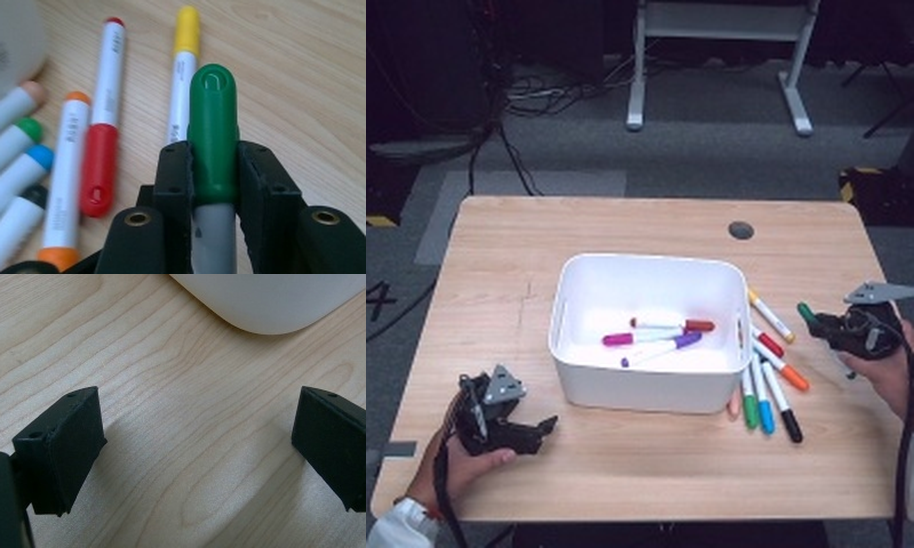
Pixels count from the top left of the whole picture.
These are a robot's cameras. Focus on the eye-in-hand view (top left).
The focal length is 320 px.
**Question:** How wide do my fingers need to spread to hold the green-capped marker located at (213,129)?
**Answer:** 1.7 centimeters.

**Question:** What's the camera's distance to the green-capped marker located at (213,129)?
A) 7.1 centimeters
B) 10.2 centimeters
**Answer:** B)

